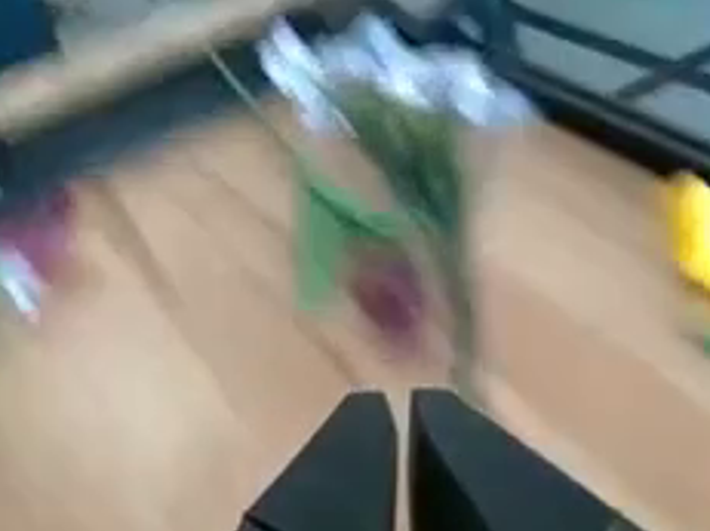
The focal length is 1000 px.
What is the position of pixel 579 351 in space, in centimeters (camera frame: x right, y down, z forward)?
(9.2, 3.5, 41.4)

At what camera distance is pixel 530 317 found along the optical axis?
0.438m

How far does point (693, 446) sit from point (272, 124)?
1.156 feet

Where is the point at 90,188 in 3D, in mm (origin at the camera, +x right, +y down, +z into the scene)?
(-163, -47, 608)

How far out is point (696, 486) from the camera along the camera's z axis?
35.1cm

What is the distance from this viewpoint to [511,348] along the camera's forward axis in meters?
0.424

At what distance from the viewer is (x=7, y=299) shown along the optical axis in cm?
52.8

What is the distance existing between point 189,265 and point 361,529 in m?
0.460

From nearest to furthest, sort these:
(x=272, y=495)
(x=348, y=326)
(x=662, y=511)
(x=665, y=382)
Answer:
1. (x=272, y=495)
2. (x=662, y=511)
3. (x=665, y=382)
4. (x=348, y=326)

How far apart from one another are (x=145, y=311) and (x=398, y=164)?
163 millimetres

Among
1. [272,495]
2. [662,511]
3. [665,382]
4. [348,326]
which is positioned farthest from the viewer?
[348,326]

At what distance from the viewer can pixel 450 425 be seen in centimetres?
9.6

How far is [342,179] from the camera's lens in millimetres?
560

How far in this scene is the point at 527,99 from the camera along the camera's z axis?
1.910 ft

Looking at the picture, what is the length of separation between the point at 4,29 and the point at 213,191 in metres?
1.979

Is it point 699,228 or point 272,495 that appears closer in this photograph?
point 272,495

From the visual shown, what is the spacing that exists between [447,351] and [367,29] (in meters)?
0.297

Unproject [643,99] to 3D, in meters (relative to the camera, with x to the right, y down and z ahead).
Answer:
(0.636, -0.367, 2.230)

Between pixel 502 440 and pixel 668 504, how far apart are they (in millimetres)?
285

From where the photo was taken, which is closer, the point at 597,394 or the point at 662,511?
the point at 662,511

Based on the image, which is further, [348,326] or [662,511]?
[348,326]

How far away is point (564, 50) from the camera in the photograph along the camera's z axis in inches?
98.36

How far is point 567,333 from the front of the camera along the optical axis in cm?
42.6
